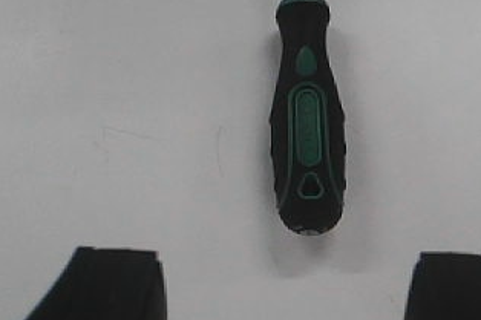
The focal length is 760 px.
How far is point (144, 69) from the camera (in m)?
0.354
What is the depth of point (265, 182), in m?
0.329
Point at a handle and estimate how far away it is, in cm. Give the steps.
Pixel: (308, 114)
Edge pixels: (271, 115), (342, 112)
Span in the image = sqrt((342 - 271)**2 + (115 - 112)**2) = 71 px
Real span ~ 3.0 cm
Distance = focal length * real span / span in the image = 760 * 3.0 / 71 = 32.1 cm
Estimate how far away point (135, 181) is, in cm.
33.2
